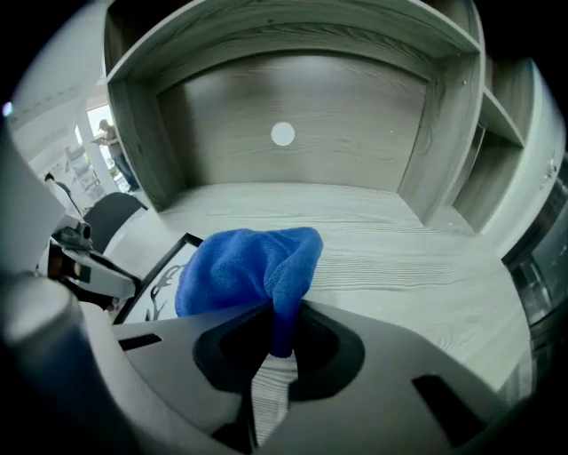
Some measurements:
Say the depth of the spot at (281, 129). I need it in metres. 0.242
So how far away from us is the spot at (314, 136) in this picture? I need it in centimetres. 24.4
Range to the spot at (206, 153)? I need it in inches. 11.4
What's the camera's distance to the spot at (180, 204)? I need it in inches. 11.1
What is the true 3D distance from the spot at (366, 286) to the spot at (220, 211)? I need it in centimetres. 26.8
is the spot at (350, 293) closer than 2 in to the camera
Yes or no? No
